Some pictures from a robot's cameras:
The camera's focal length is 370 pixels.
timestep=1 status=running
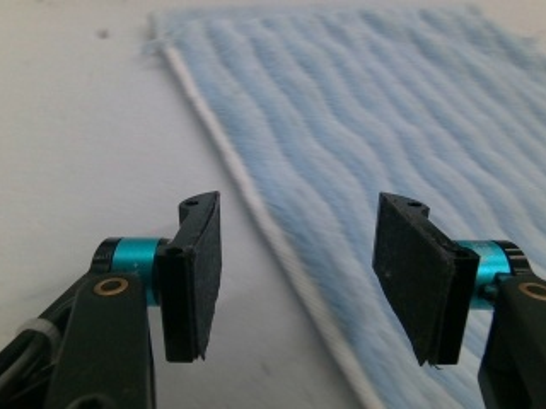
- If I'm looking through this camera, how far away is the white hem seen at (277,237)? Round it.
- The white hem seen at (277,237) sits 13 cm from the camera.
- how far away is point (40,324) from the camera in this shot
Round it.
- Along the camera's viewing axis, point (40,324) is 6 cm out.
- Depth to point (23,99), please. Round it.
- From the lens, point (23,99) is about 13 cm away.
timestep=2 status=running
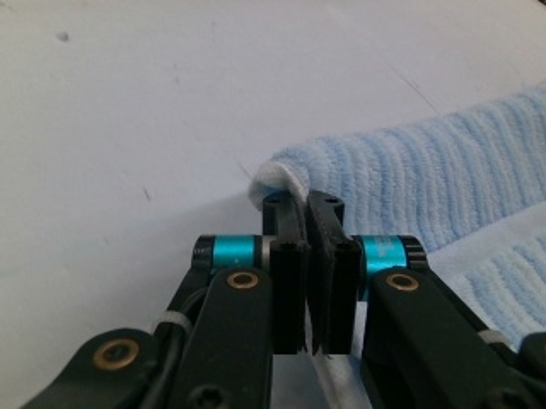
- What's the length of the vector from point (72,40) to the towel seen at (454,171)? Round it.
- The straight-line distance between point (72,40) and the towel seen at (454,171) is 19 cm.
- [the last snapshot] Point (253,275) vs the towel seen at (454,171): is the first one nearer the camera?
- Yes
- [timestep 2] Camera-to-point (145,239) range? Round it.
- The camera sees point (145,239) at a depth of 13 cm.
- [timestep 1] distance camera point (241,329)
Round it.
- The image puts point (241,329) at a depth of 11 cm.
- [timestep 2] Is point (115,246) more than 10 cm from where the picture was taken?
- Yes
